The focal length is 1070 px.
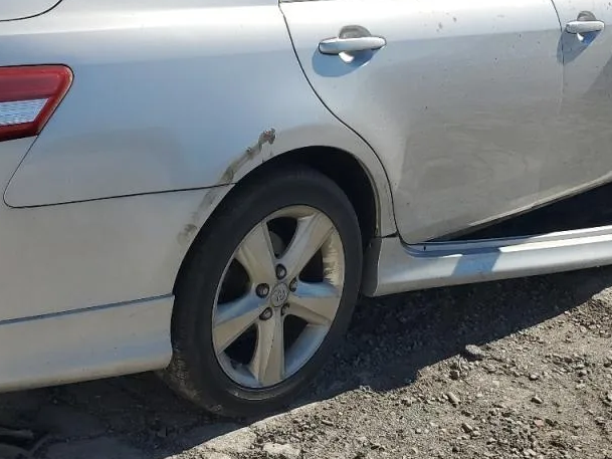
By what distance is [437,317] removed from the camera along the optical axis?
381cm

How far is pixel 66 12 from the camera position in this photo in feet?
7.90

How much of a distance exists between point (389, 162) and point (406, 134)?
4.0 inches

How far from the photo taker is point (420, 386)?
3324mm

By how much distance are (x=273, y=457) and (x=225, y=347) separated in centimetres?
32

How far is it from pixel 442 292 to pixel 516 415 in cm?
87

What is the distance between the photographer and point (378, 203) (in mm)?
3155

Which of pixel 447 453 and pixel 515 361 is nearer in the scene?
pixel 447 453

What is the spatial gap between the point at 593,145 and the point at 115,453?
7.09ft

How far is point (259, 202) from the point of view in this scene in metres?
2.73

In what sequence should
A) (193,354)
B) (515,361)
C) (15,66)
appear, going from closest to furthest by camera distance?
(15,66), (193,354), (515,361)

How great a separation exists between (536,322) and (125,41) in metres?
2.02

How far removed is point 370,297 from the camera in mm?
3502

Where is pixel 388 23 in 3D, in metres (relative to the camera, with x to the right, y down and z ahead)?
(0.24, -0.59, 3.07)

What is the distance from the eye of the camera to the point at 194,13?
2.61 meters

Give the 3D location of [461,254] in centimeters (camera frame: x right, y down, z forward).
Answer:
(50, 8, 351)

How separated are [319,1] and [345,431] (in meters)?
1.20

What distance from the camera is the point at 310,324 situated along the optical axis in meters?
3.12

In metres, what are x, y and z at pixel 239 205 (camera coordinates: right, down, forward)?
(-0.17, -0.06, 2.70)

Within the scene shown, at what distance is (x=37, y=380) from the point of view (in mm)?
2507

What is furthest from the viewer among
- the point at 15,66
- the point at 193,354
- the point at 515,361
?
the point at 515,361

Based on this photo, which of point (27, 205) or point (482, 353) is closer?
point (27, 205)

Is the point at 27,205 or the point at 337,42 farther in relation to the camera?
the point at 337,42
